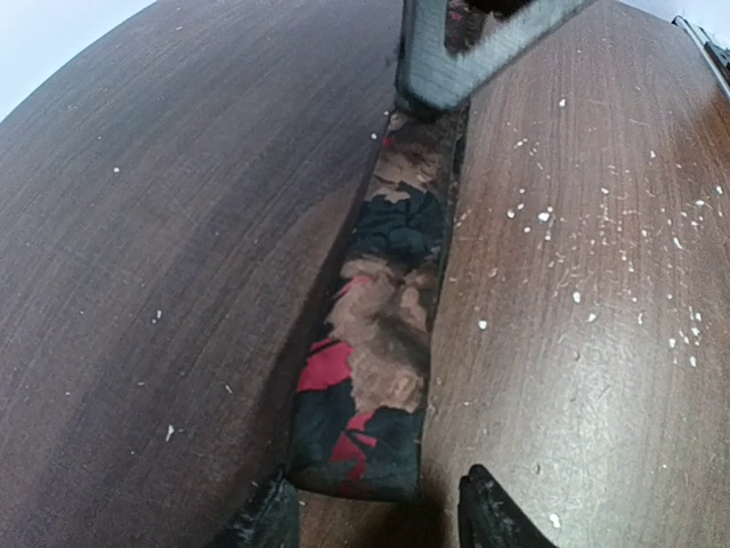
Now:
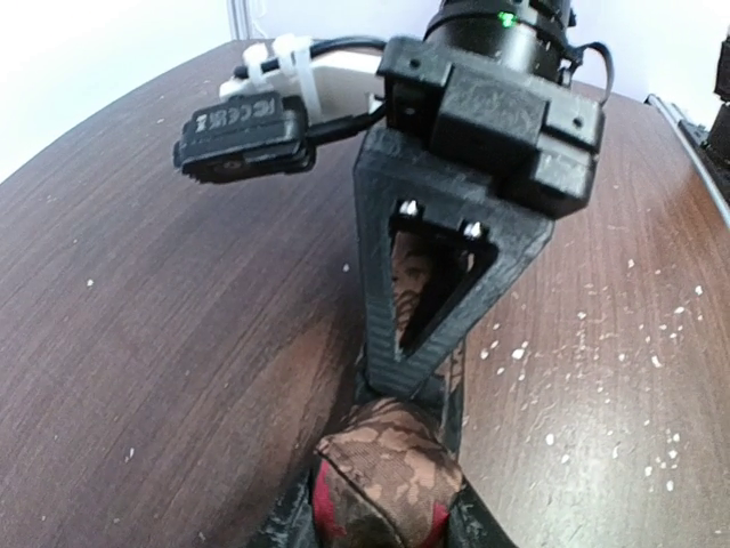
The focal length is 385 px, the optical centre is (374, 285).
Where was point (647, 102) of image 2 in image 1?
[674, 22]
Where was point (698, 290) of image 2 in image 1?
[719, 190]
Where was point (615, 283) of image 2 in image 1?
[637, 168]
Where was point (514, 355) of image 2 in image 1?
[540, 217]
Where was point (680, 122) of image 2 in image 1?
[706, 44]
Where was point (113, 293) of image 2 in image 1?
[140, 175]
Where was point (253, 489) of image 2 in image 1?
[282, 336]
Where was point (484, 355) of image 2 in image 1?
[510, 215]
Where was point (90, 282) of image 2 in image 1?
[117, 169]
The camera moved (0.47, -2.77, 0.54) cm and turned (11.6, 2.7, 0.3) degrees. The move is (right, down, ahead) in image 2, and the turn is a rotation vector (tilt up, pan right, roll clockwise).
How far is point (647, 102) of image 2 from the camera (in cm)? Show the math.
Same point in image 1: (674, 22)
Lens distortion: too large to triangulate
Depth by eye ≈ 45.6 cm
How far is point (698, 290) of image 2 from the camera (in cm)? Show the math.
Same point in image 1: (719, 190)
Lens distortion: too large to triangulate
Depth by eye ≈ 18.1 cm
